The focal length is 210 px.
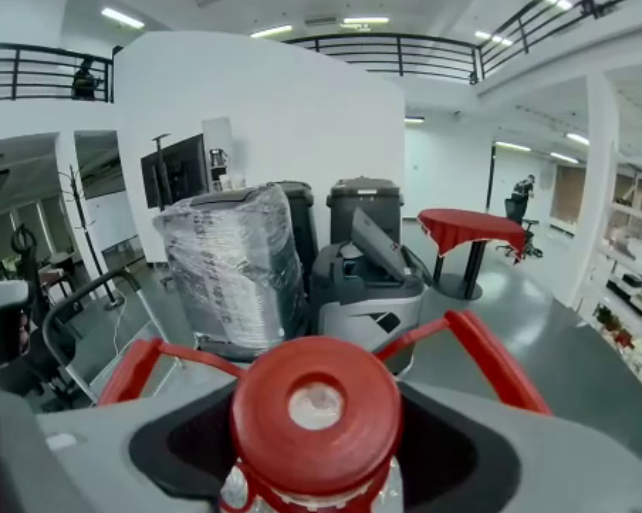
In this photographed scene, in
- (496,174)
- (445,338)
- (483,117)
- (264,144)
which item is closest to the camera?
(445,338)

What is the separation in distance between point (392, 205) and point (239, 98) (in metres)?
2.081

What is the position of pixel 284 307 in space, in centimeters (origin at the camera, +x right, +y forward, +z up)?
(-19.7, 112.9, -27.7)

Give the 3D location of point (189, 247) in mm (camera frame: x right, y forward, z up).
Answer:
(-645, 961, 52)

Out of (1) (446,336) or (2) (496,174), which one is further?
(2) (496,174)

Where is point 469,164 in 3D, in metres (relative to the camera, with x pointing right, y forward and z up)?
(3.474, 4.354, 2.246)

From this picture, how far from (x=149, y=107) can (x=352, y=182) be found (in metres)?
3.025

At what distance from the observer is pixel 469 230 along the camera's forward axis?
1484 mm

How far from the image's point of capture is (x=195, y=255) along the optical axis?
3.183 ft

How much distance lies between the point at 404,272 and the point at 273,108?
2229mm

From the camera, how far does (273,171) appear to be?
7.687ft

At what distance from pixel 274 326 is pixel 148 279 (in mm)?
2877

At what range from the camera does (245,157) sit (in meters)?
2.321

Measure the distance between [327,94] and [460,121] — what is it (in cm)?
398.6

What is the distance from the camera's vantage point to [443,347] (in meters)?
1.328

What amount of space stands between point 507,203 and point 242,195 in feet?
16.044

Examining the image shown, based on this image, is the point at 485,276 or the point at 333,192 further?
the point at 485,276

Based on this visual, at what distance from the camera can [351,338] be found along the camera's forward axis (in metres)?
0.996

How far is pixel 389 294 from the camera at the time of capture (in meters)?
0.884

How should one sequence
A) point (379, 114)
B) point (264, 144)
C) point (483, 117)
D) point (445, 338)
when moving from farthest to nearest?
point (483, 117)
point (264, 144)
point (379, 114)
point (445, 338)

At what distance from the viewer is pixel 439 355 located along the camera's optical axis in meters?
1.264

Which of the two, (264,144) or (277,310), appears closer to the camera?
(277,310)

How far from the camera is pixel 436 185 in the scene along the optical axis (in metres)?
4.657
